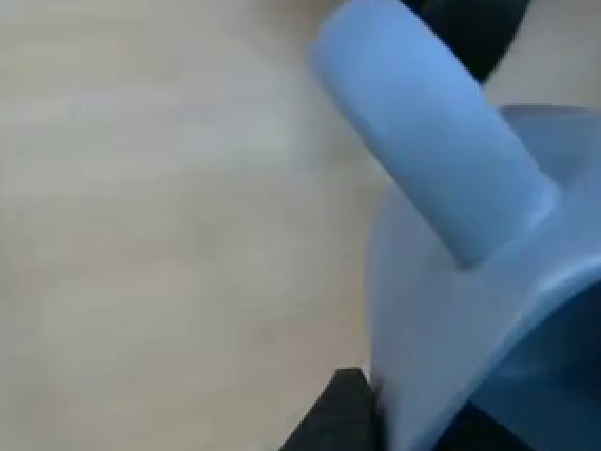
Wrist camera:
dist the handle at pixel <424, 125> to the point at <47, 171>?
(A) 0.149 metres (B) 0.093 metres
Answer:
A
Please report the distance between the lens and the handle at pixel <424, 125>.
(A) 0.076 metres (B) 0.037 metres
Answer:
A
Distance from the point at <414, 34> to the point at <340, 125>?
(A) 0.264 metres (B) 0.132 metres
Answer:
B
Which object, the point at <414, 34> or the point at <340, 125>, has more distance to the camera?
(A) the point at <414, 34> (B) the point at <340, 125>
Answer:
B
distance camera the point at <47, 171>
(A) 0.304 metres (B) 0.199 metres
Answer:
B
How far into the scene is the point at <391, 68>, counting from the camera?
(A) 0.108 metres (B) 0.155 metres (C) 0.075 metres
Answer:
C
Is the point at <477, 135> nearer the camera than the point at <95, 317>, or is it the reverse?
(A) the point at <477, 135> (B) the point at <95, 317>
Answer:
A
